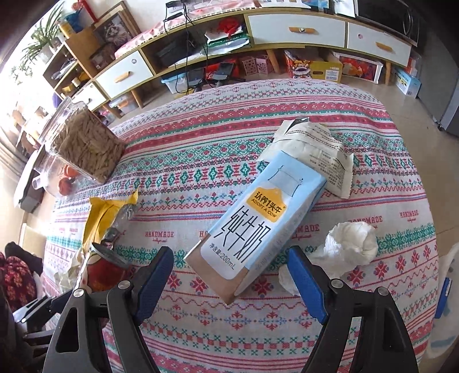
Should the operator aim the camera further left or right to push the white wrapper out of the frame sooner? left
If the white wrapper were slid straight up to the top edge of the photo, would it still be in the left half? no
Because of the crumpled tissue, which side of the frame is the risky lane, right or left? right
